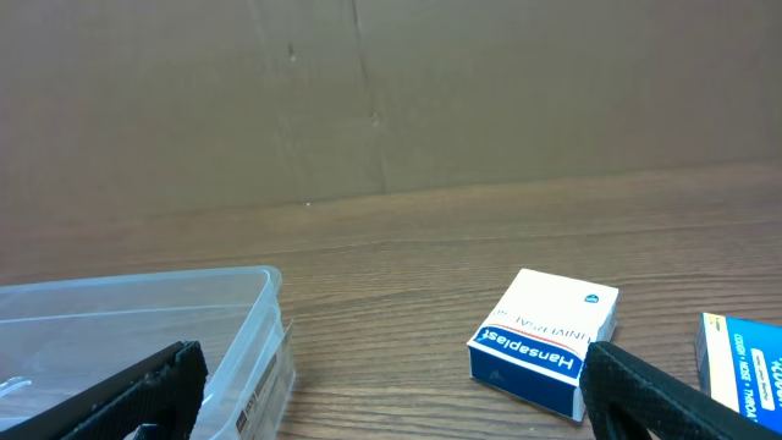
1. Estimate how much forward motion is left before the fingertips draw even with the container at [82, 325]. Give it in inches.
That'd be 7.7 inches.
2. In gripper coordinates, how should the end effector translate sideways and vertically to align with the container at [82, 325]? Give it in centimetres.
Move the gripper 26.5 centimetres left and 15.4 centimetres down.
